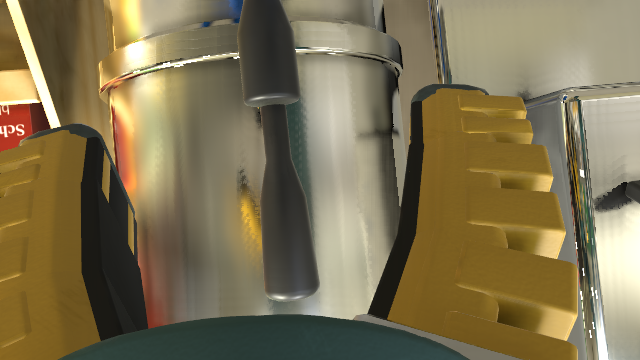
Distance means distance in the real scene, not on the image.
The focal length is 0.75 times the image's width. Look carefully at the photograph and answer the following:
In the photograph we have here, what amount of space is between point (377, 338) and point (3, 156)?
0.308ft

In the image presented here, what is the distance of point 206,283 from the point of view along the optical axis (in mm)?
232

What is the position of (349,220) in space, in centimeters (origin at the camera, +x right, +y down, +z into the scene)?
(1.5, 2.0, 24.2)

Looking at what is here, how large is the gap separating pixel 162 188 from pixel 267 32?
0.105 m

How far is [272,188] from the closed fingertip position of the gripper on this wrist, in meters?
0.060

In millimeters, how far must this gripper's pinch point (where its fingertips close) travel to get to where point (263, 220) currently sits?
65

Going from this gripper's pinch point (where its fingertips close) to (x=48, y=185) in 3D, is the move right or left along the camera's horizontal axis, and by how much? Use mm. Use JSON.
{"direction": "left", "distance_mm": 39}

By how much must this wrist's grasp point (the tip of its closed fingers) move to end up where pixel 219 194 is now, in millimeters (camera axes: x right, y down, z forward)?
(-34, 8, 112)

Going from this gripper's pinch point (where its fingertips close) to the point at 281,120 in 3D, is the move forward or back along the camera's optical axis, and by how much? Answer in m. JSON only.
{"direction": "forward", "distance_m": 0.063}

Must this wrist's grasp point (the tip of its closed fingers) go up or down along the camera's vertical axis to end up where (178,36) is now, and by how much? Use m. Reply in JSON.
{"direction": "up", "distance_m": 0.067}

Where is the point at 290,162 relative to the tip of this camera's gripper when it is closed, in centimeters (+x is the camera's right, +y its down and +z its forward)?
(0.2, -0.6, 6.4)

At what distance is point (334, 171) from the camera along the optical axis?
0.239 meters

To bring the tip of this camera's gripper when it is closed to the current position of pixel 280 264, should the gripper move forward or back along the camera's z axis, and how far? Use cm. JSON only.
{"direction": "forward", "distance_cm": 5.8}

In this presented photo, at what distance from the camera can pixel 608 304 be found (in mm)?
224

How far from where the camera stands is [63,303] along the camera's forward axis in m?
0.071

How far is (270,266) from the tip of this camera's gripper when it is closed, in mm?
68

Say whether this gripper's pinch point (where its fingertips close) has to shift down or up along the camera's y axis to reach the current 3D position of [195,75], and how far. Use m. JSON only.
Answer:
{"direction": "up", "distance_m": 0.049}

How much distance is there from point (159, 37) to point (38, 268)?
0.177 metres

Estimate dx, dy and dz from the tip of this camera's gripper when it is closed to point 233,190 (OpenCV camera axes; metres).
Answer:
(-0.028, 0.006, 0.111)

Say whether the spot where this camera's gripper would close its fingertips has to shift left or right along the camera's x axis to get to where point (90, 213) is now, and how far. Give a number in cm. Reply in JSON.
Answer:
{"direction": "left", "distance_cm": 2.9}
